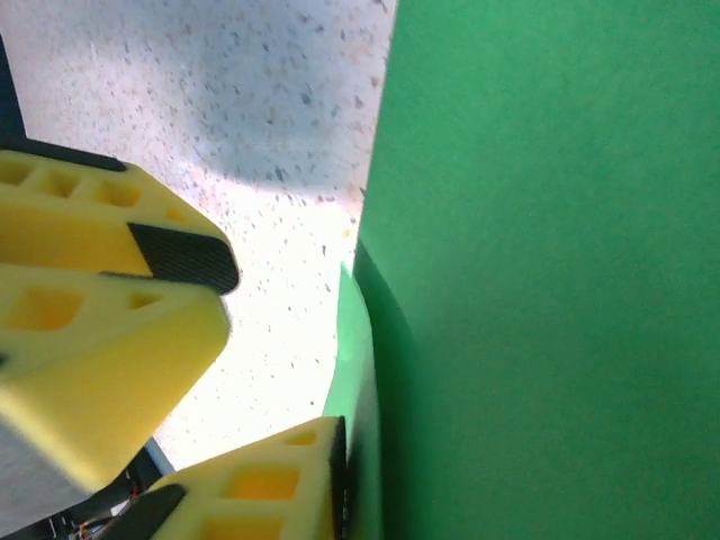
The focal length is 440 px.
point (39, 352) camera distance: 65 millimeters.
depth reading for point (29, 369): 63 millimeters.
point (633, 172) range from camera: 67 millimeters.
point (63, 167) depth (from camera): 102 millimeters.
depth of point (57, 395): 67 millimeters.
